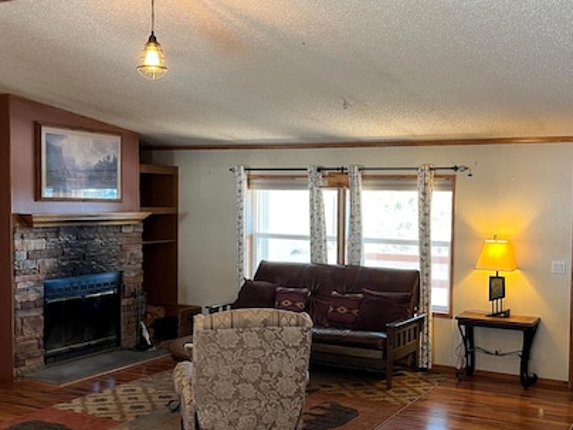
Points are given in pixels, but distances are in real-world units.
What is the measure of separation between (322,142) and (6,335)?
354 cm

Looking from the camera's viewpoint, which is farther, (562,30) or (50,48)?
(50,48)

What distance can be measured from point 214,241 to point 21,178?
2.35 metres

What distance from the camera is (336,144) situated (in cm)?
708

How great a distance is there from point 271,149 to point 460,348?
2.95m

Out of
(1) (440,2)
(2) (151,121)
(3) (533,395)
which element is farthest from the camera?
(2) (151,121)

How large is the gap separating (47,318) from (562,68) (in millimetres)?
5200

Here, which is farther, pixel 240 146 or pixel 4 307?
pixel 240 146

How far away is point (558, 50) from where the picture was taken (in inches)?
152

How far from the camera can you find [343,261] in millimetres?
7100

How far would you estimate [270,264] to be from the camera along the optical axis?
727 centimetres

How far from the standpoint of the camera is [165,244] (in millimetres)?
8437

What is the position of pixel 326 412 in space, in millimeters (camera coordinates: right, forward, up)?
(319, 5300, -1545)

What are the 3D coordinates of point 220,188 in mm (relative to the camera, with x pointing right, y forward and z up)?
(-757, 8000, 311)

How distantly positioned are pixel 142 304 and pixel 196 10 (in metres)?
4.48

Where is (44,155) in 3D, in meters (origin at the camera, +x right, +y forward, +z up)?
(-2.27, 6.63, 0.56)

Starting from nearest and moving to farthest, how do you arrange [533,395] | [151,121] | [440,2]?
1. [440,2]
2. [533,395]
3. [151,121]

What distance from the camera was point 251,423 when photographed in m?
3.86

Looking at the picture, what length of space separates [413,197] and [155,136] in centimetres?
306

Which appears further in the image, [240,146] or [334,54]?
[240,146]

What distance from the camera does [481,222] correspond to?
635 cm

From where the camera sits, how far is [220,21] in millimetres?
4188

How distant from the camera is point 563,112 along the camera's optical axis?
5.10 meters
